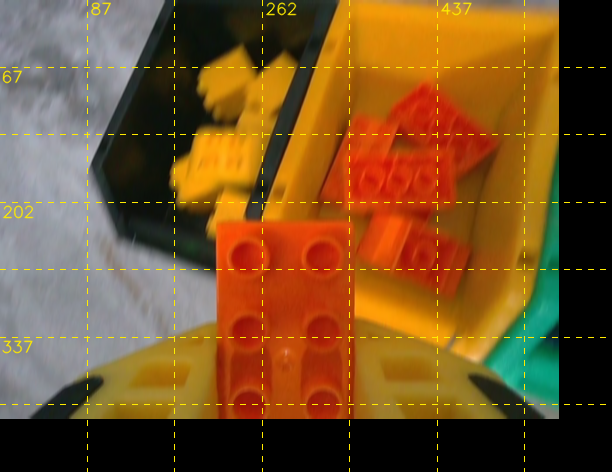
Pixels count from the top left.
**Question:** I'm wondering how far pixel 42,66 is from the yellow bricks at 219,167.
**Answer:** 30 cm.

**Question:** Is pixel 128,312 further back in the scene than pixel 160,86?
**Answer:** Yes.

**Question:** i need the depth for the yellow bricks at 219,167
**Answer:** 22 cm.

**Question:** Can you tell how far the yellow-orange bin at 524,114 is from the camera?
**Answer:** 17 cm.

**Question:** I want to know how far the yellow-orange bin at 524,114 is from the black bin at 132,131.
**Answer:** 23 cm.

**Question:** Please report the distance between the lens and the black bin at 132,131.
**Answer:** 22 cm.

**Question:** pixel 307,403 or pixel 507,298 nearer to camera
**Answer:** Pixel 307,403.

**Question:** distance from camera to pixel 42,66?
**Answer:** 37 cm.

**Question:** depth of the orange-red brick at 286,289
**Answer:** 7 cm.

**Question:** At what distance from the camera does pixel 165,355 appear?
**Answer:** 7 cm.

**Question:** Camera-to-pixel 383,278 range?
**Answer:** 21 cm.

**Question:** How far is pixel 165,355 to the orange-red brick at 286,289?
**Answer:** 3 cm.

